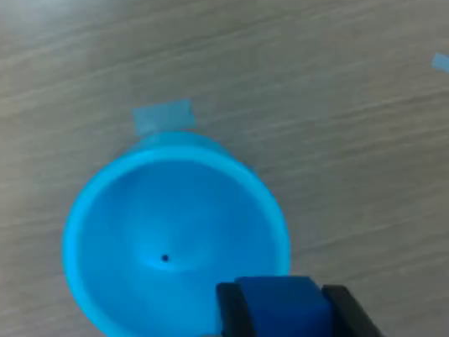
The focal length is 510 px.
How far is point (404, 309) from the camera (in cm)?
31.2
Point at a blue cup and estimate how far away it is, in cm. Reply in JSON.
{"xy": [175, 219], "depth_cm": 29.4}
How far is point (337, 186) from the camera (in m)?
0.296
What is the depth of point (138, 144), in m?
0.275
